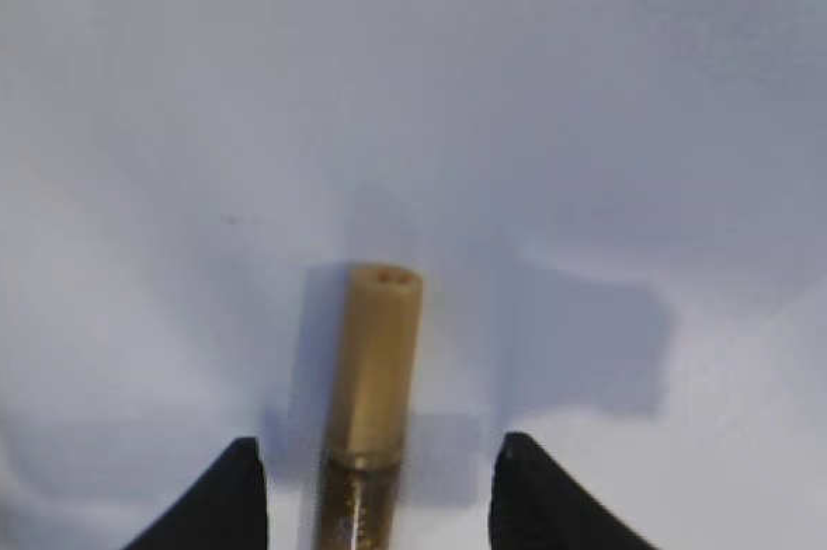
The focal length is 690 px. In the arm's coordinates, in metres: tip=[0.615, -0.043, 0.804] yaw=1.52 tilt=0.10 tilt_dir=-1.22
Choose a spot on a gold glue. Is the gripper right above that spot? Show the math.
Gold glue: at (367, 465)
Spot straight below the gripper: (374, 455)
Gap right in the picture ≈ 0.000 m
Gap up in the picture ≈ 0.003 m
Picture right, in the arm's axes = (cos(yaw), sin(yaw)) = (cos(1.52), sin(1.52)) = (0.051, 0.999)
Picture up, in the arm's axes = (-sin(yaw), cos(yaw)) = (-0.999, 0.051)
Move = gap right · picture right + gap up · picture up = 0.000 · (0.051, 0.999) + 0.003 · (-0.999, 0.051) = (-0.003, 0.000) m
Goal = tip + move = (0.615, -0.043) + (-0.003, 0.000) = (0.612, -0.043) m
Length of the move = √((-0.003)² + 0.000²) = 0.003 m
Lined up (within 0.02 m)? 0.003 < 0.02, so yes
